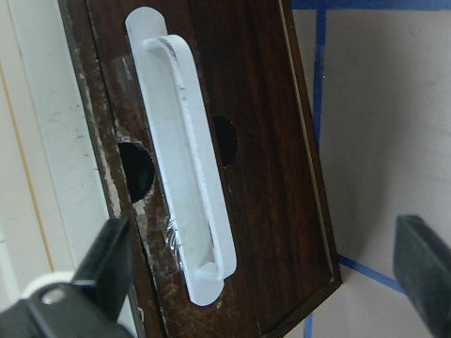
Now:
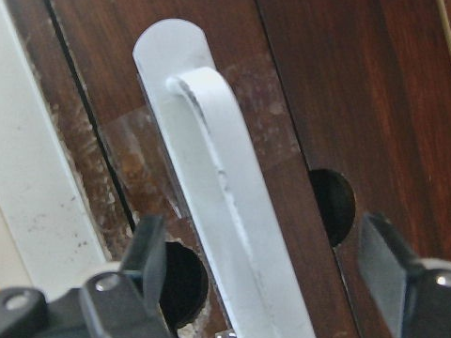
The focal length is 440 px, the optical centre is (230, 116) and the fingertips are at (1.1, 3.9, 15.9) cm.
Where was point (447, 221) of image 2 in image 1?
[287, 163]
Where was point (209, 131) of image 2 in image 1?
[178, 65]
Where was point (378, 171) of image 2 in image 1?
[250, 124]
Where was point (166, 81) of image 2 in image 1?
[144, 41]
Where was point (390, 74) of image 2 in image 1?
[259, 69]
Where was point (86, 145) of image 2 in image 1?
[94, 70]
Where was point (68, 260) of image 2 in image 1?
[70, 145]
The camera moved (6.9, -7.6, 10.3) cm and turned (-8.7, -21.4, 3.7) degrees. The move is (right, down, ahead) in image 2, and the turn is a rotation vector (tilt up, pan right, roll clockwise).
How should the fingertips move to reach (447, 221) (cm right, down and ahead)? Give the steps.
Same point in image 1: (287, 163)
Lens distortion: small
Corrected for the turn = (287, 163) rotated by (8.7, 21.4, -3.7) degrees = (472, 87)
Shift in y = 87 - 221 = -134 px
Pixels from centre = 87 - 116 = -29 px
Depth = (focal length * move down - pixels from centre * move ahead) / shift = (440 * (-7.6) - (-29) * 10.3) / (-134) = (-3344 - (-298.7)) / (-134) = -3045.3 / (-134) = 22.7 cm
Right of the camera = (x - centre x) * depth / focal length = (447 - 230) * 22.7 / 440 = 11.2 cm
Down from the camera = (y - centre y) * depth / focal length = (221 - 116) * 22.7 / 440 = 5.4 cm
Offset = (right, down, depth) - fingertips = (11.2, 5.4, 22.7) - (1.1, 3.9, 15.9) = (10.1, 1.5, 6.8) cm
Between the fingers? no
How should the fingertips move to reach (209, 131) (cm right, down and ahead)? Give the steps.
Same point in image 1: (178, 65)
Lens distortion: small
Corrected for the turn = (178, 65) rotated by (8.7, 21.4, -3.7) degrees = (341, -9)
Shift in y = -9 - 131 = -140 px
Pixels from centre = -9 - 116 = -125 px
Depth = (focal length * move down - pixels from centre * move ahead) / shift = (440 * (-7.6) - (-125) * 10.3) / (-140) = (-3344 - (-1287.5)) / (-140) = -2056.5 / (-140) = 14.7 cm
Right of the camera = (x - centre x) * depth / focal length = (209 - 230) * 14.7 / 440 = -0.7 cm
Down from the camera = (y - centre y) * depth / focal length = (131 - 116) * 14.7 / 440 = 0.5 cm
Offset = (right, down, depth) - fingertips = (-0.7, 0.5, 14.7) - (1.1, 3.9, 15.9) = (-1.8, -3.4, -1.2) cm
Between the fingers? no
